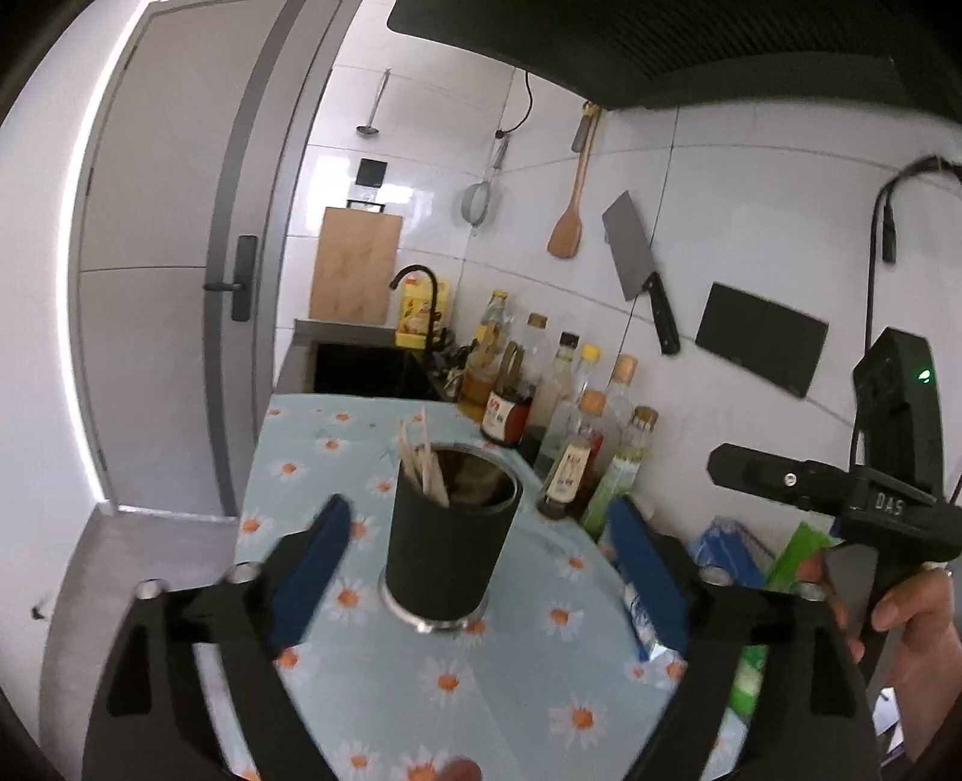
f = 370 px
Query: How far away does the tablecloth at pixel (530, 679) sit from the point where this was shot (inches)? Roughly is fine.
Result: 11
Query: Can I get the width of the black utensil holder (inches)? Roughly is fine.
Result: 4
Query: In the actual world, the tablecloth is how far from the sink at pixel (367, 373) (inches)? Roughly is fine.
Result: 41
Query: how far apart the cleaver at pixel (638, 265) and the black utensil holder at pixel (448, 544)
Answer in inches. Roughly is fine.
Result: 19
Query: What depth would a depth sensor at the camera report for the black utensil holder (inches)? Roughly is fine.
Result: 11
